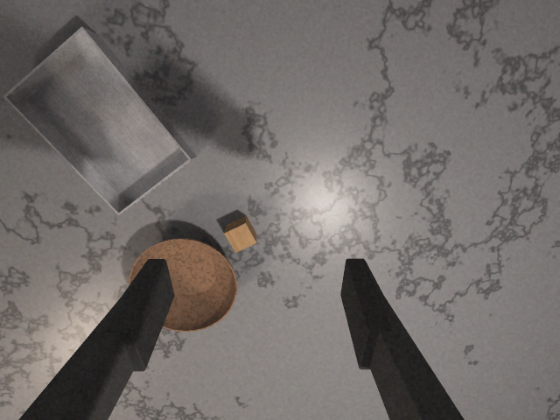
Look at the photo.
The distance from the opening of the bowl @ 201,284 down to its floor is 2.8 cm.
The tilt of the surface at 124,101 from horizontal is 0 deg.
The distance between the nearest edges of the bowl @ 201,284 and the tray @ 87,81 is 3.9 cm.
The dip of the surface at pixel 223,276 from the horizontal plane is 41 deg.
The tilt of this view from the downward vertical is 18 deg.
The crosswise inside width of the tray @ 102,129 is 8.1 cm.
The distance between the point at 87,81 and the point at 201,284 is 21.7 cm.
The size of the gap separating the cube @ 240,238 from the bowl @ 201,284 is 1.0 cm.
